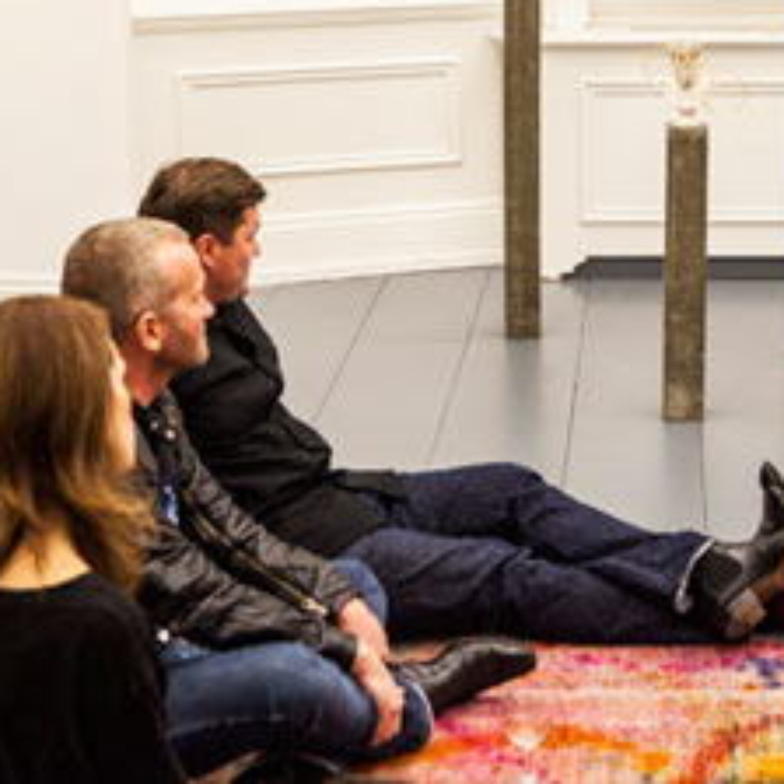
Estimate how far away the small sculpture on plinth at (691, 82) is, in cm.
531.2
